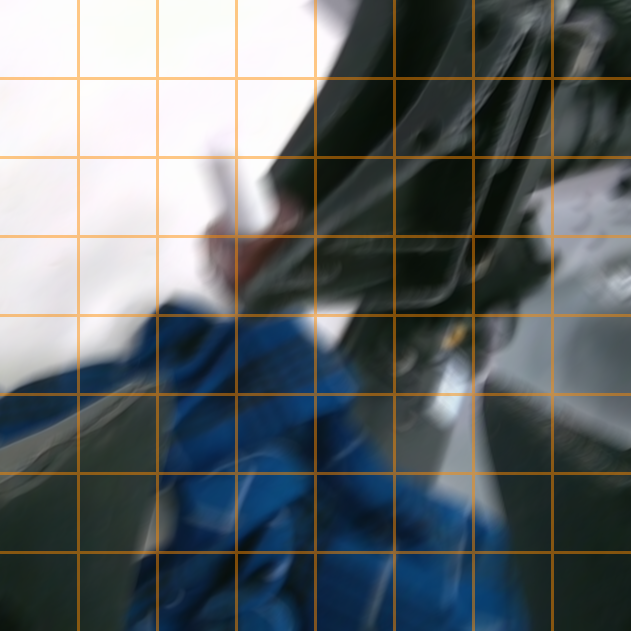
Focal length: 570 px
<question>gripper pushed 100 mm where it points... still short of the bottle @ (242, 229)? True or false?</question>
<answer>False.</answer>
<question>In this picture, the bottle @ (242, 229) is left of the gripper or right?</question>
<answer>Left.</answer>
